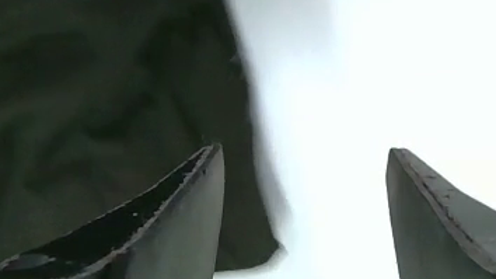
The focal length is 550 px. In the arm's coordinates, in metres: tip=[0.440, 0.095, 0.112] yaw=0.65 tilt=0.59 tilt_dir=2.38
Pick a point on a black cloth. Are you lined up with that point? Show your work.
Black cloth: at (45, 49)
Going straight down, the gripper lands at: (330, 70)
Offset right in the picture ≈ -0.112 m
Offset up in the picture ≈ 0.015 m
Picture right, in the arm's axes = (cos(yaw), sin(yaw)) = (cos(0.65), sin(0.65)) = (0.796, 0.605)
Picture up, in the arm's axes = (-sin(yaw), cos(yaw)) = (-0.605, 0.796)
Move = offset right × picture right + offset up × picture up = -0.112 × (0.796, 0.605) + 0.015 × (-0.605, 0.796) = (-0.098, -0.056) m
Target = tip + move = (0.440, 0.095) + (-0.098, -0.056) = (0.342, 0.039) m
Length of the move = √((-0.098)² + (-0.056)²) = 0.113 m
Lined up (within 0.02 m)? 0.113 ≥ 0.02, so no
